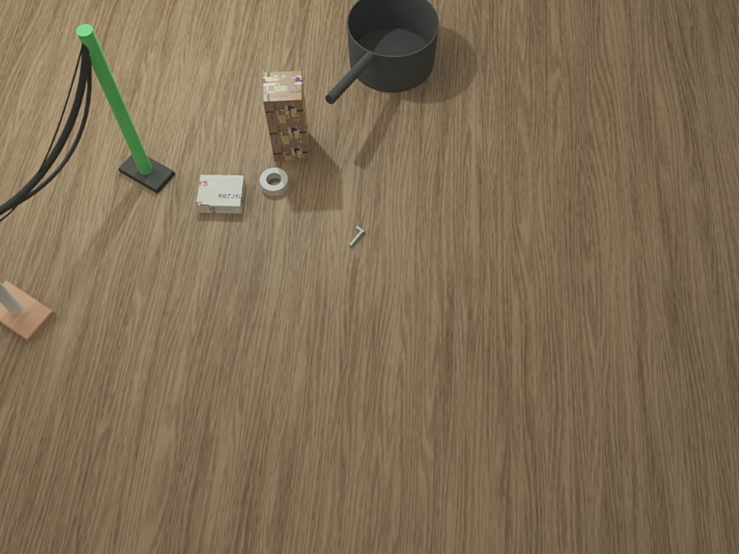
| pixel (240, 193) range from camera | 159 centimeters. |
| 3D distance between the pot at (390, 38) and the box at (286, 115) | 43 centimeters. |
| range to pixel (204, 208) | 159 centimeters. |
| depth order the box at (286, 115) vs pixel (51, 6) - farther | Pixel (51, 6). |
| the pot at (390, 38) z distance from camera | 182 centimeters. |
